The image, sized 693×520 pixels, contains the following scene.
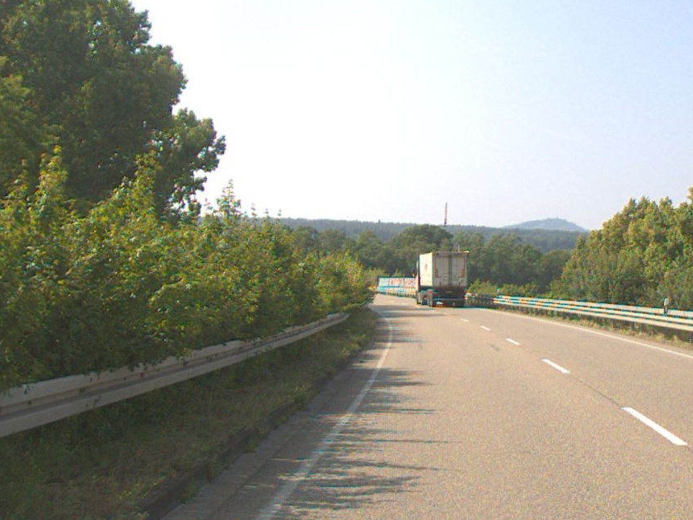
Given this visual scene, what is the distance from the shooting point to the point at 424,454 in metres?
12.4

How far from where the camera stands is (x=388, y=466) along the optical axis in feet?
38.0

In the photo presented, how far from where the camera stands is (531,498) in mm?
9727

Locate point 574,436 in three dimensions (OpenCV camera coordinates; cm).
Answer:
(239, 176, 1375)

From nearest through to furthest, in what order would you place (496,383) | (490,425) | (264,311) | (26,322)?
(26,322), (490,425), (264,311), (496,383)

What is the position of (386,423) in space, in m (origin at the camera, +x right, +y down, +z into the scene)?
(0.47, 1.80, 15.37)

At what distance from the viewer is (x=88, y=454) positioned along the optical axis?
10.5 metres

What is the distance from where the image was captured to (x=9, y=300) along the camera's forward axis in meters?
8.79

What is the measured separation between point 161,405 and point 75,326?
3420 millimetres

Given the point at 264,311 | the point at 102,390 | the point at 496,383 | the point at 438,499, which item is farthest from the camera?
the point at 496,383

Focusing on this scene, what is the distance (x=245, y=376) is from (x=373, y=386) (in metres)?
3.31

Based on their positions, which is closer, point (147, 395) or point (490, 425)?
point (147, 395)

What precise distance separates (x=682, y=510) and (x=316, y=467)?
366 cm

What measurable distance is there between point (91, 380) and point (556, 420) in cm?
654

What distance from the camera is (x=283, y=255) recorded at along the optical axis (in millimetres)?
22877

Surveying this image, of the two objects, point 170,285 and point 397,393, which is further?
point 397,393

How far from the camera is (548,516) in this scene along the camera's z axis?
8911 millimetres

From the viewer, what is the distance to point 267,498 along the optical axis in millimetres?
9943

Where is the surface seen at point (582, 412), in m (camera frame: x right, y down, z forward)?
(2.93, 1.81, 16.26)

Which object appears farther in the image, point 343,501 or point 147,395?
point 147,395

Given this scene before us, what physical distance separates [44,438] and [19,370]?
100 cm

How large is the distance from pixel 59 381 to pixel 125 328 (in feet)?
4.69

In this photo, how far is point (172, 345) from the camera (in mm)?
11658
